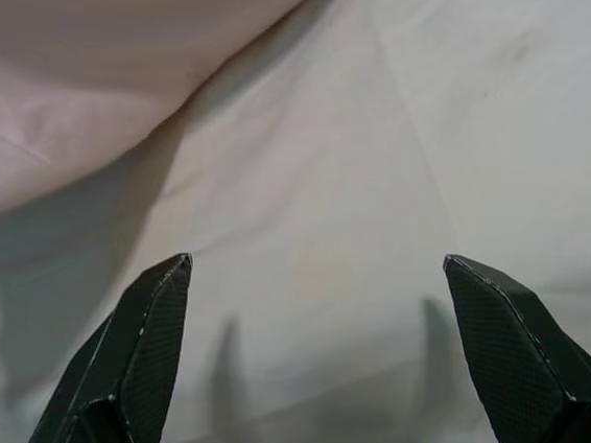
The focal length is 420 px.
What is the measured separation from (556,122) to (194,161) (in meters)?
0.165

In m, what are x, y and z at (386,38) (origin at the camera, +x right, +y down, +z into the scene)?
(0.050, -0.100, 0.228)

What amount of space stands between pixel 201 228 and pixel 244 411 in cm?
8.4

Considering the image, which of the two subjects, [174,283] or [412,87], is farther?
[412,87]

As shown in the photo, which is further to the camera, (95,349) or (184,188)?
(184,188)

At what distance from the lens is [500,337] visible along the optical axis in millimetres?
86

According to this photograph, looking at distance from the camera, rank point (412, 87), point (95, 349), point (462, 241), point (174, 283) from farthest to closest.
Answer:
point (412, 87) → point (462, 241) → point (174, 283) → point (95, 349)

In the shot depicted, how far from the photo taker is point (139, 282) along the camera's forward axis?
0.298ft

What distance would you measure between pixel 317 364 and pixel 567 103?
14.6 centimetres

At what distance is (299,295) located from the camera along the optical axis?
0.580 ft

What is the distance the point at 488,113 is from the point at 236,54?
0.140 metres

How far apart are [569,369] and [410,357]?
9.7 centimetres

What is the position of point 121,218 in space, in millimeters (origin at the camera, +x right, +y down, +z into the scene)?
(-92, -1, 221)

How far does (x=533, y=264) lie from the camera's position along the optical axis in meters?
0.152

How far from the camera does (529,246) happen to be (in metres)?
0.154

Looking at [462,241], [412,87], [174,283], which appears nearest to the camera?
[174,283]

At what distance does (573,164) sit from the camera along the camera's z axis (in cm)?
16.2

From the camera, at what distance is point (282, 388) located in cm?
17.6

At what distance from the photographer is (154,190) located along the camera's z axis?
22.0cm

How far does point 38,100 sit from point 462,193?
16.8 centimetres

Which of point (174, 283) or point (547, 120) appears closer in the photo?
point (174, 283)

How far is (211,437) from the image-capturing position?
18.9cm

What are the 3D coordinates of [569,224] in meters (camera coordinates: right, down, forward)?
(0.098, 0.001, 0.153)
